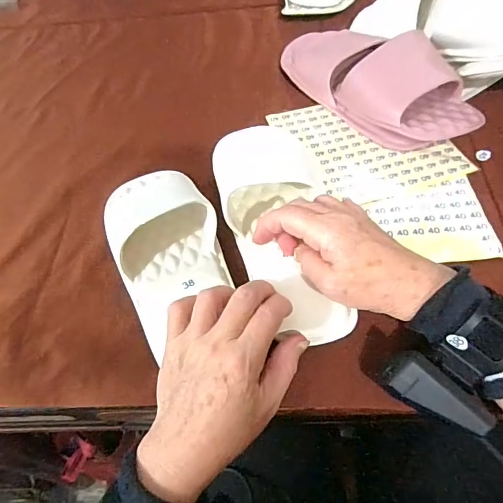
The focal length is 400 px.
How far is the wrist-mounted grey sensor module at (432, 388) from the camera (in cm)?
27.0
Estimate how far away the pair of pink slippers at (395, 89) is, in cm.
45.4
